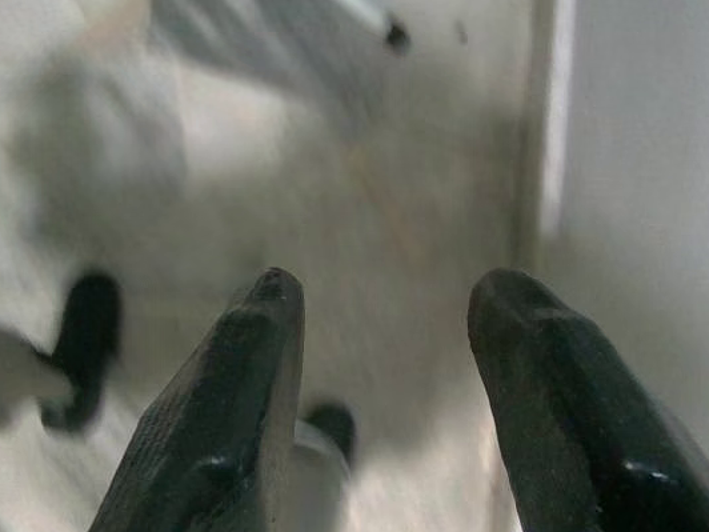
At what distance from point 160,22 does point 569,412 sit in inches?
29.07

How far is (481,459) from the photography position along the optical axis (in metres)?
0.64

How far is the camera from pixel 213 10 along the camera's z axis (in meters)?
0.67

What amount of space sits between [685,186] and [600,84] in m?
0.18

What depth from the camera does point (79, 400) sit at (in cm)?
60.9

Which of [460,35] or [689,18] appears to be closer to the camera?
[689,18]

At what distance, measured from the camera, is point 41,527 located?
62.8cm

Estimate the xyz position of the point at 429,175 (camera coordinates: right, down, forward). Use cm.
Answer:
(9.0, -11.0, 66.0)

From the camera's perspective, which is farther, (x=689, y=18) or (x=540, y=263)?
(x=540, y=263)

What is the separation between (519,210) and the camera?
0.64m

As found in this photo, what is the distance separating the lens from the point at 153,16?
2.200 feet

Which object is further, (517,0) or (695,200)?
(517,0)

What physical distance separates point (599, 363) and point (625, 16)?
47.9cm

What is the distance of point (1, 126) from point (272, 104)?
1.114 ft

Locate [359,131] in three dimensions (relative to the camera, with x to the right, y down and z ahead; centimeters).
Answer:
(0.5, -16.5, 66.3)

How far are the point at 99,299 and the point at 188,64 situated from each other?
0.31 m

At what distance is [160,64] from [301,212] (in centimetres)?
25.8

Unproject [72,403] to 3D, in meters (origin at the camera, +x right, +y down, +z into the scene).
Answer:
(-0.321, 0.156, 0.605)

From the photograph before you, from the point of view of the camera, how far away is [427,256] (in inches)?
25.72

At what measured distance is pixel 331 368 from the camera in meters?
0.64

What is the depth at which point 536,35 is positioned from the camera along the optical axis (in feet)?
2.08
